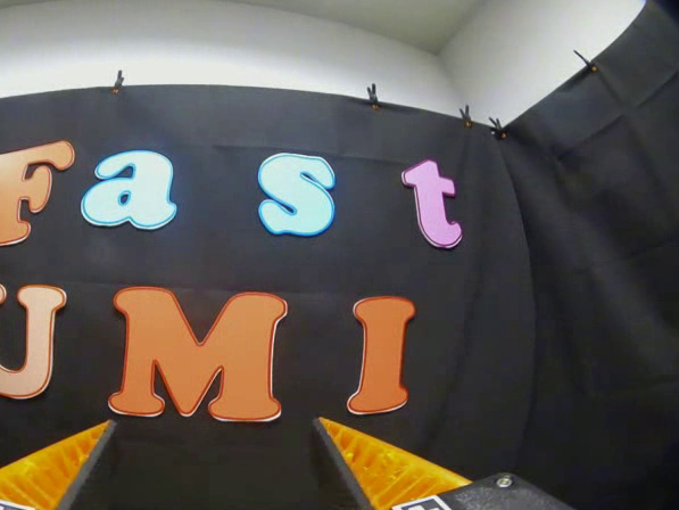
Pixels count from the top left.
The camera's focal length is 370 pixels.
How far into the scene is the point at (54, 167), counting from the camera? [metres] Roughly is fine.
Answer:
~0.71 metres
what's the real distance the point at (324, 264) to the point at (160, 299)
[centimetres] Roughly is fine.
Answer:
~37 centimetres
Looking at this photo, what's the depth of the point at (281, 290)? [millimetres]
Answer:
~784 millimetres
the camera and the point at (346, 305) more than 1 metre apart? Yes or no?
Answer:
no
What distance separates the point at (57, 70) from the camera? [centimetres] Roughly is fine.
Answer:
~108 centimetres
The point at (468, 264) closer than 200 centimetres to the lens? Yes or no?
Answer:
yes
